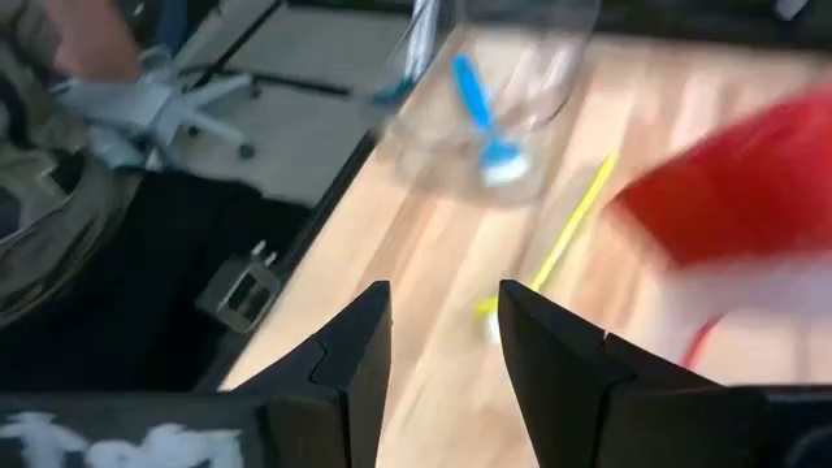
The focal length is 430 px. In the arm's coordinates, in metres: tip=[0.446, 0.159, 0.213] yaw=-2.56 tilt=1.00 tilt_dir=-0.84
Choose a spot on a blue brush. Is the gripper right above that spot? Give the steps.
Blue brush: at (503, 161)
Going straight down, the gripper lands at: (506, 444)
Error right in the image ~ 0.027 m
Error up in the image ~ 0.218 m
Image right, in the arm's axes = (cos(yaw), sin(yaw)) = (cos(-2.56), sin(-2.56)) = (-0.836, -0.549)
Image up, in the arm's axes = (-sin(yaw), cos(yaw)) = (0.549, -0.836)
Move = error right * image right + error up * image up = 0.027 * (-0.836, -0.549) + 0.218 * (0.549, -0.836) = (0.097, -0.197) m
New position = tip + move = (0.446, 0.159) + (0.097, -0.197) = (0.543, -0.038) m
Distance to move = sqrt(0.097**2 + (-0.197)**2) = 0.220 m
Lined up (within 0.02 m)? 0.220 >= 0.02, so no
